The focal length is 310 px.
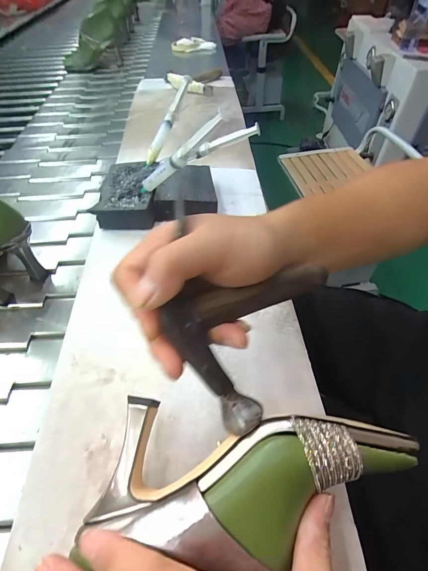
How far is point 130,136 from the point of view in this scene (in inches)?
24.11

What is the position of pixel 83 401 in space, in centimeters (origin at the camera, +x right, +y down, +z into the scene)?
(-11.9, 10.6, 27.9)

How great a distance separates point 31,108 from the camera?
876 millimetres

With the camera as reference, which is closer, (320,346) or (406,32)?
(320,346)

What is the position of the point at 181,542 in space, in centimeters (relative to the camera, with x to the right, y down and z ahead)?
(-1.8, 14.4, 17.1)

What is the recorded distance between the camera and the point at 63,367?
0.31 metres

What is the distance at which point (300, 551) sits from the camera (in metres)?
0.18

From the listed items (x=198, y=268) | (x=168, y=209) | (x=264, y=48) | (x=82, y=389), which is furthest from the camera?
(x=264, y=48)

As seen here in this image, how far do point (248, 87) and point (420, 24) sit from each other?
1.26 meters

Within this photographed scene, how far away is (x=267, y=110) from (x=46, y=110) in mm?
1894

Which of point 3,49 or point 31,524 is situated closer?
point 31,524

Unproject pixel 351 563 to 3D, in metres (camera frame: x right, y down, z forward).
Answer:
(0.094, 0.190, 0.210)

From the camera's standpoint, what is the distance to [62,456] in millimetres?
253

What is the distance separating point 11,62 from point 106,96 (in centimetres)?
73.0

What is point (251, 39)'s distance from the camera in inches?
80.61

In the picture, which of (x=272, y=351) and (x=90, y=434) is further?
(x=272, y=351)

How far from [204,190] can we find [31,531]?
0.40m

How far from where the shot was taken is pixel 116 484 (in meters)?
0.20

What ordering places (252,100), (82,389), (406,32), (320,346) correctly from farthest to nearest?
1. (252,100)
2. (406,32)
3. (320,346)
4. (82,389)

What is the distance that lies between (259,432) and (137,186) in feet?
1.21

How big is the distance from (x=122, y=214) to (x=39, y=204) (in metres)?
0.28

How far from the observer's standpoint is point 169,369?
18.8 cm

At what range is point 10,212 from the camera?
375mm
